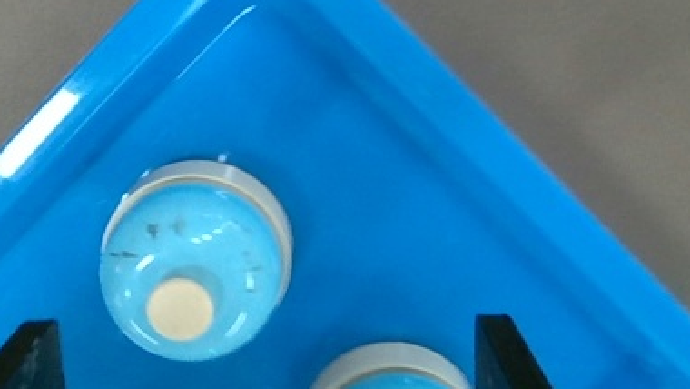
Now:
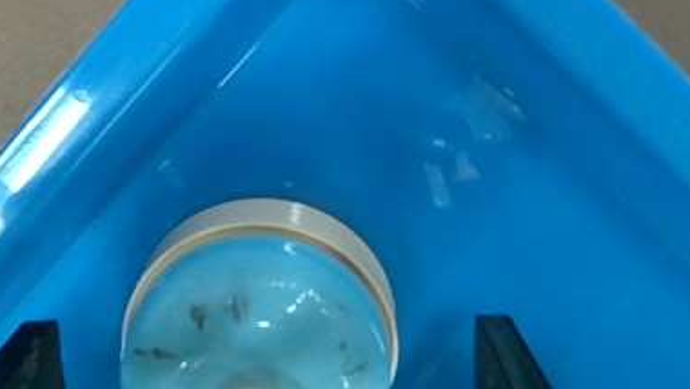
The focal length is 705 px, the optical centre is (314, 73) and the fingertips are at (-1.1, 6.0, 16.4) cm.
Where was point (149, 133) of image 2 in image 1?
[126, 112]
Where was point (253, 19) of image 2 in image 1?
[196, 39]
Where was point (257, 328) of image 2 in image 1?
[190, 241]
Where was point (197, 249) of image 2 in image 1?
[154, 191]
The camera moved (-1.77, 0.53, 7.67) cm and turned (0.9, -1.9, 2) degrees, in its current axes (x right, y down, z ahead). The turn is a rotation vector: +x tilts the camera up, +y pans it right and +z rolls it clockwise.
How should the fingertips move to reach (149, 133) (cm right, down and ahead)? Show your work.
Same point in image 1: (126, 112)
Lens distortion: small
Without the rotation = (126, 112) rotated by (-0.9, 1.9, -2) degrees = (152, 129)
Disparity in y = 129 - 133 = -4 px, too small to triangulate
Estimated depth: about 15.6 cm
Right of the camera = (x - centre x) * depth / focal length = (149 - 314) * 15.6 / 705 = -3.7 cm
Down from the camera = (y - centre y) * depth / focal length = (133 - 73) * 15.6 / 705 = 1.3 cm
Offset = (right, down, depth) - fingertips = (-3.7, 1.3, 15.6) - (-1.1, 6.0, 16.4) = (-2.6, -4.7, -0.8) cm
Between the fingers? no
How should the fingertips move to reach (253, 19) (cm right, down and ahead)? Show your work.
Same point in image 1: (196, 39)
Lens distortion: small
Without the rotation = (196, 39) rotated by (-0.9, 1.9, -2) degrees = (219, 54)
Disparity in y = 54 - 19 = 35 px
Pixels from centre = 54 - 73 = -19 px
Depth = (focal length * move down - pixels from centre * move ahead) / disparity = (705 * 0.53 - (-19) * 7.67) / 35 = (373.65 - (-145.73)) / 35 = 519.38 / 35 = 14.8 cm
Right of the camera = (x - centre x) * depth / focal length = (253 - 314) * 14.8 / 705 = -1.3 cm
Down from the camera = (y - centre y) * depth / focal length = (19 - 73) * 14.8 / 705 = -1.1 cm
Offset = (right, down, depth) - fingertips = (-1.3, -1.1, 14.8) - (-1.1, 6.0, 16.4) = (-0.2, -7.1, -1.6) cm
Between the fingers? no
